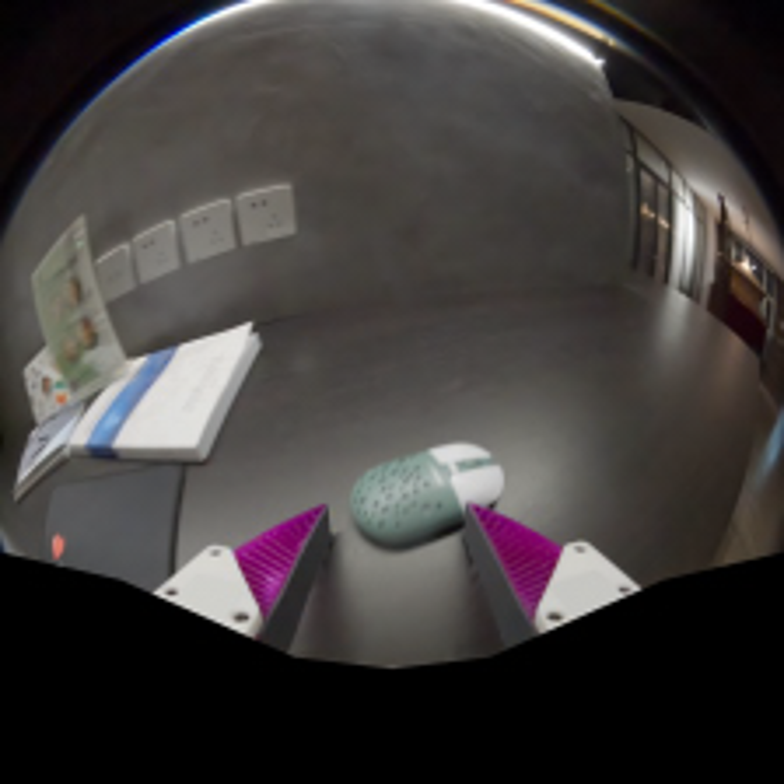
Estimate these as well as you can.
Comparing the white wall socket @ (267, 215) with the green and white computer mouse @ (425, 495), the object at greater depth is the white wall socket.
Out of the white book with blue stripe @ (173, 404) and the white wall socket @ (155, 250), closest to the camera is the white book with blue stripe.
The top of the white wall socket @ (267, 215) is 228 mm above the table.
